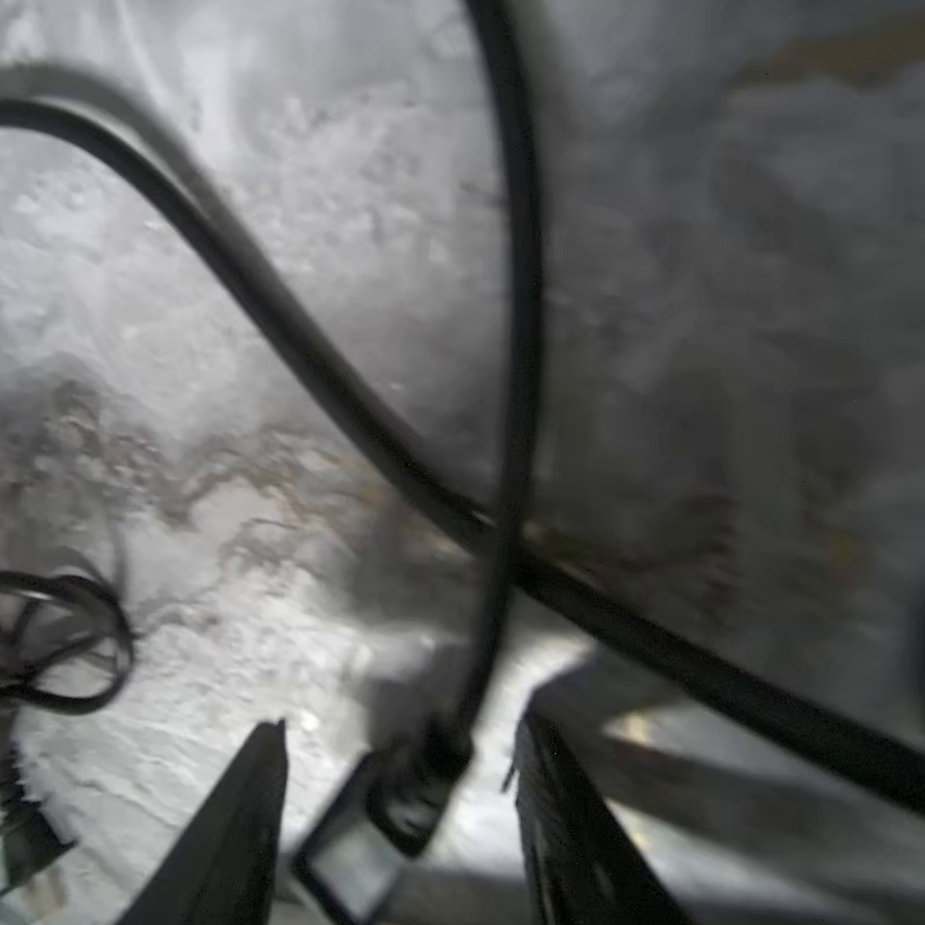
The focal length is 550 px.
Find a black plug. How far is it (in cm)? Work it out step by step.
Position in the image: (367, 839)
Endpoints: (339, 792), (425, 849)
Apparent size = √((425 − 339)² + (849 − 792)²) = 103 px
Actual size ≈ 1.7 cm
Depth = focal length × actual size / apparent size = 550 × 1.7 / 103 = 9.1 cm
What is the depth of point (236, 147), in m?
0.093
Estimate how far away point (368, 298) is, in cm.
8.8
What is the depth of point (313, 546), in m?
0.109
